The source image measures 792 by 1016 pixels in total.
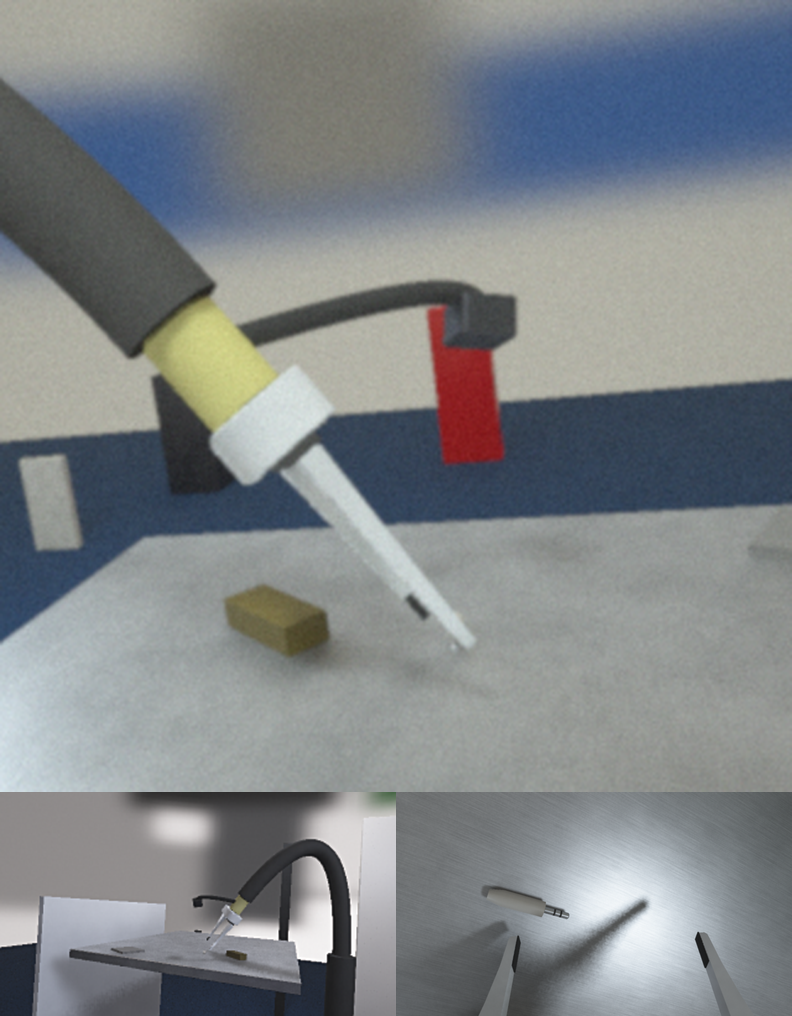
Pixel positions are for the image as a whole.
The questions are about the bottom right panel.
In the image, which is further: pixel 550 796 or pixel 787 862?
pixel 787 862

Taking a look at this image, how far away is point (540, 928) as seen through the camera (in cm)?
16.6

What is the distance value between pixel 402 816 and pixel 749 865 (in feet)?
0.633

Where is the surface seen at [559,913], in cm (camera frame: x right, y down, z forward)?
(-1.8, 0.5, 16.1)

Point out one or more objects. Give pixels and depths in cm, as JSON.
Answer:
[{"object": "plug", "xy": [522, 903], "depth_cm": 15.2}]

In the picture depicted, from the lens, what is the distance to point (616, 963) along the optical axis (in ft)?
0.599

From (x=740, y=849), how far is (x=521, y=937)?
0.141 m

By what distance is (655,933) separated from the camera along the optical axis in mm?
185

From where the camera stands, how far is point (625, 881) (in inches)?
6.83

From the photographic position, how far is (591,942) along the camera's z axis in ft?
0.575

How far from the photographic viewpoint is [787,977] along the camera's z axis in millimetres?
222

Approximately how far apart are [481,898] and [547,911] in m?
0.033

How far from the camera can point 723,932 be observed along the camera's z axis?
0.199 m

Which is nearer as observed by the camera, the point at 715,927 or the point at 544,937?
the point at 544,937

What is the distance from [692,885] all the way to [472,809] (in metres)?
0.128

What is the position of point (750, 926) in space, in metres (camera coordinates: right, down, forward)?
(0.104, 0.015, 0.204)

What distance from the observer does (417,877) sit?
145 millimetres
